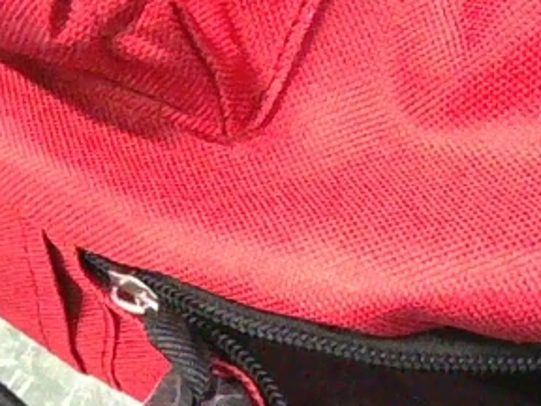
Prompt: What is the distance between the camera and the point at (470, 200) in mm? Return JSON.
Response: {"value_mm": 148}

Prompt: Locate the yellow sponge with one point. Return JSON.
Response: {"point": null}

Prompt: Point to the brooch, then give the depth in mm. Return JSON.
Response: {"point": null, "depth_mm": null}

